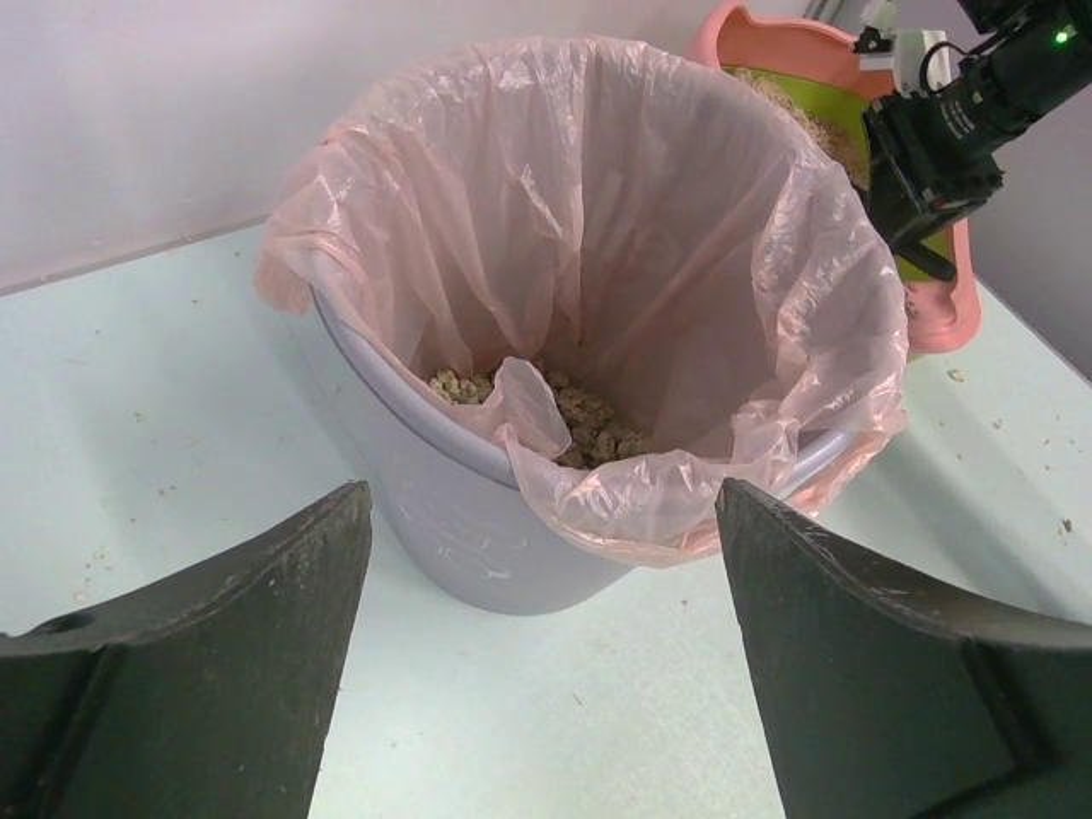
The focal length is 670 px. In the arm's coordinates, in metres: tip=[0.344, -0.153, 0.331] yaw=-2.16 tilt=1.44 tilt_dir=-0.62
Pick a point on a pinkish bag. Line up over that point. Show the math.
Pinkish bag: pixel (563, 205)
Going straight down, the gripper lands at: (460, 706)
Gap right in the picture ≈ 0.029 m
Gap up in the picture ≈ 0.216 m
Picture right, in the arm's axes = (cos(yaw), sin(yaw)) = (cos(-2.16), sin(-2.16)) = (-0.556, -0.831)
Picture up, in the arm's axes = (-sin(yaw), cos(yaw)) = (0.831, -0.556)
Move = gap right × picture right + gap up × picture up = 0.029 × (-0.556, -0.831) + 0.216 × (0.831, -0.556) = (0.163, -0.144) m
Target = tip + move = (0.344, -0.153) + (0.163, -0.144) = (0.507, -0.297) m
Distance to move = √(0.163² + (-0.144)²) = 0.217 m
Lined up before moving (within 0.02 m)? 0.217 ≥ 0.02, so no
